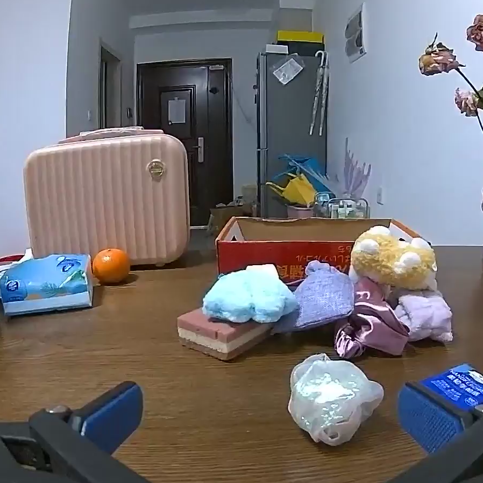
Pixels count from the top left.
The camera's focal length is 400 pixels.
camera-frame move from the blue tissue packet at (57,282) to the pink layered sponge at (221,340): 24.4 centimeters to the right, 5.8 centimeters down and 10.8 centimeters back
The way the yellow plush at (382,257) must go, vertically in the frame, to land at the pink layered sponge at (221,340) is down.
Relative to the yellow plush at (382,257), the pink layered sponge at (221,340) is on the left in the image.
